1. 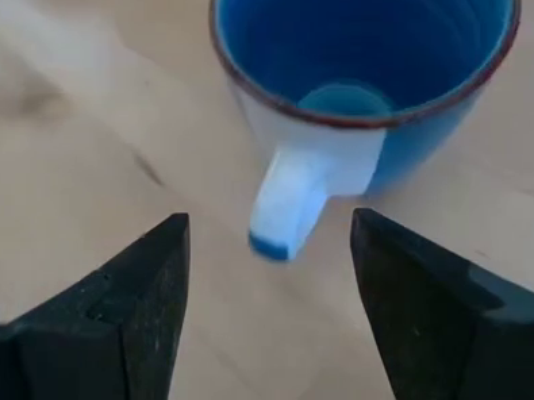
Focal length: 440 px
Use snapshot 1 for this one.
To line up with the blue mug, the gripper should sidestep right.
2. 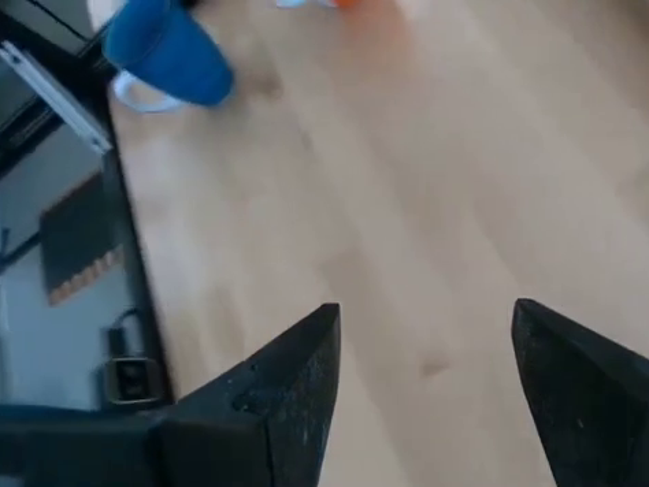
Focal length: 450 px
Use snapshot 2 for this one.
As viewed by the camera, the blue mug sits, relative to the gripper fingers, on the left.
